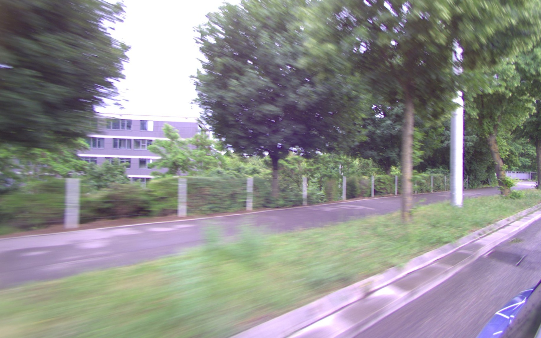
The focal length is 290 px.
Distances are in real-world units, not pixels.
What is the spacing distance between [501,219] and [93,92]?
11265mm

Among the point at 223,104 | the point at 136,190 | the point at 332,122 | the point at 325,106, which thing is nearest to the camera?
the point at 136,190

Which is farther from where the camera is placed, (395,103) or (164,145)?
(164,145)

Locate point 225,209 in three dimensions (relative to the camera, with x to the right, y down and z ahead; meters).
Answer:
(-1.44, 1.24, 9.23)

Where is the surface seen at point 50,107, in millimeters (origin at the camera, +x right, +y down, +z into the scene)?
(-5347, -1442, 7115)

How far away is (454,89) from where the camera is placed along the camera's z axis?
7875mm

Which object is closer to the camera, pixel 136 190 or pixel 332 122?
pixel 136 190

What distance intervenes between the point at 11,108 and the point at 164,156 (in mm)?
20978

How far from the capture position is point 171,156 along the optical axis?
25.2m

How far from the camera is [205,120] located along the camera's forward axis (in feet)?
39.1

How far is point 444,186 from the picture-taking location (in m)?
21.1

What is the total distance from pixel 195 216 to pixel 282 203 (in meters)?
3.55

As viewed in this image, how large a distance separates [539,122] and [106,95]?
85.3ft

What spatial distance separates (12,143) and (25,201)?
1.24m

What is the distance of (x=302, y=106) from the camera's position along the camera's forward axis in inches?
361

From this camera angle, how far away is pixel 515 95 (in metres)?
14.1

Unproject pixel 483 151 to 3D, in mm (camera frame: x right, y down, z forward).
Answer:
(18253, -1419, 25187)

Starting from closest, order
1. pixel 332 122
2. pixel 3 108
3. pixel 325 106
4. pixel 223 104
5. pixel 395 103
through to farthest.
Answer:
pixel 3 108, pixel 395 103, pixel 325 106, pixel 332 122, pixel 223 104

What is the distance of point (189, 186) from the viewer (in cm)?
844

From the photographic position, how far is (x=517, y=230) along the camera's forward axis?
7.23 m

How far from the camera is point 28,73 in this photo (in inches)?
212

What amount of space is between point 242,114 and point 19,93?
6485 mm
